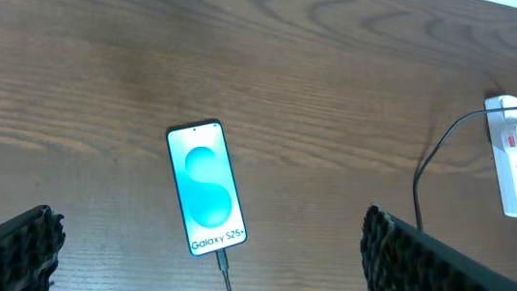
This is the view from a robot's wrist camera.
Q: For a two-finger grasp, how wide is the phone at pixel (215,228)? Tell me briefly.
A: Looks like 72 millimeters.
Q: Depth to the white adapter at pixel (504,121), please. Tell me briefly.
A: Around 527 millimeters.
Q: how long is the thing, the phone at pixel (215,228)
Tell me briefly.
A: Roughly 160 millimeters at its longest.
